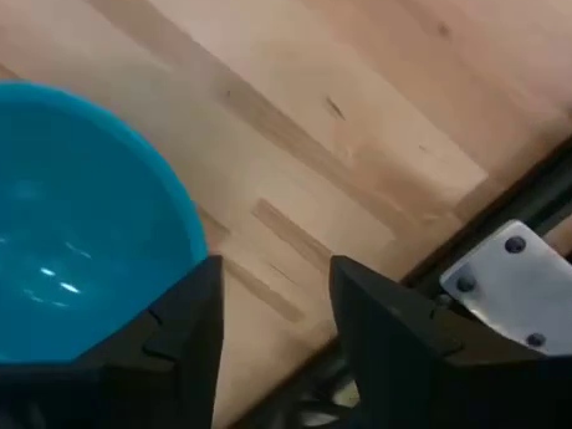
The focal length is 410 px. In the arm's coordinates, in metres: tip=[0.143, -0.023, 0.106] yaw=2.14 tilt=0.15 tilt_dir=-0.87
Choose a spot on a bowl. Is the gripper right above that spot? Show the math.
Bowl: pixel (41, 223)
Spot straight below the gripper: (300, 156)
Error right in the image: about -0.146 m
Error up in the image: about -0.041 m
Image right, in the arm's axes = (cos(yaw), sin(yaw)) = (cos(2.14), sin(2.14)) = (-0.539, 0.842)
Image up, in the arm's axes = (-sin(yaw), cos(yaw)) = (-0.842, -0.539)
Move = error right * image right + error up * image up = -0.146 * (-0.539, 0.842) + (-0.041) * (-0.842, -0.539) = (0.113, -0.101) m
New position = tip + move = (0.143, -0.023) + (0.113, -0.101) = (0.256, -0.124) m
Length of the move = sqrt(0.113^2 + (-0.101)^2) = 0.152 m
Lined up (within 0.02 m)? 0.152 >= 0.02, so no
